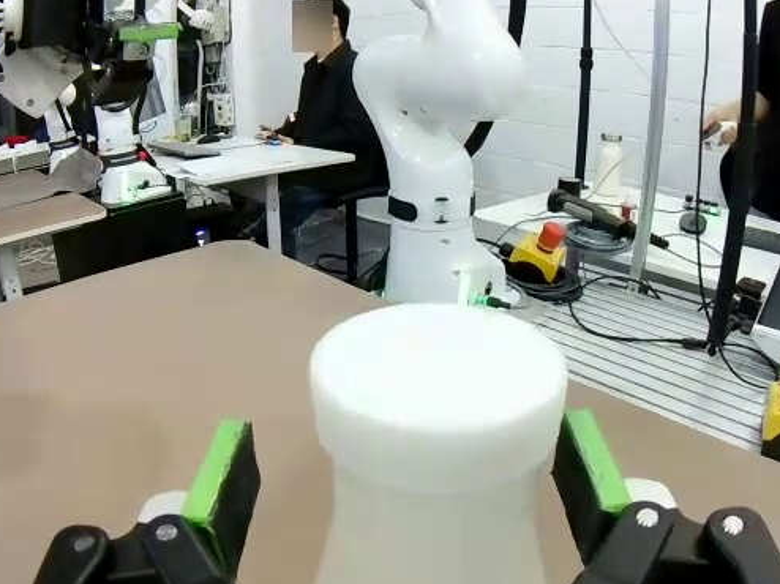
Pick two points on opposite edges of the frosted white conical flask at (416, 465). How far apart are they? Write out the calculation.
Physical span ~ 4.1 cm
Edge pixels: (333, 464), (545, 469)
Span in the image = sqrt((545 - 333)**2 + (469 - 464)**2) = 212 px
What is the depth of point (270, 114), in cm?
434.4
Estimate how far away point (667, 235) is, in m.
1.048
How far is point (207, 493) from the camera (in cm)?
10.7
